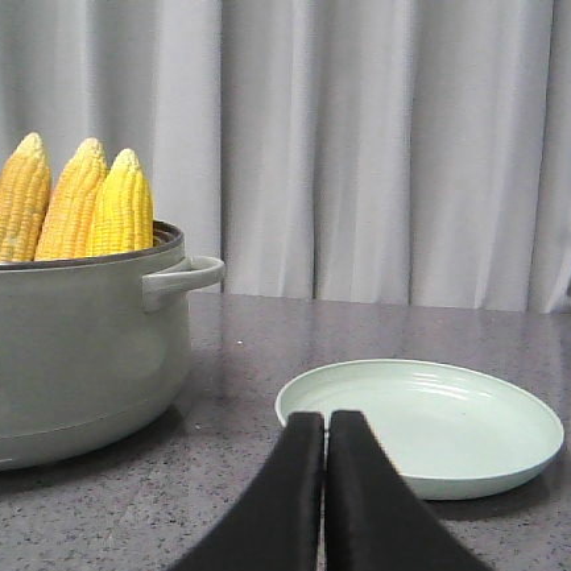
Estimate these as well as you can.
Question: To push the corn off the farther of the photo's left and right edges, which side of it do I poke, right or left?
Answer: left

Question: Which edge of the corn, left or right as the camera sees it, should a person grab to hold it at the end nearest the gripper?
Answer: right

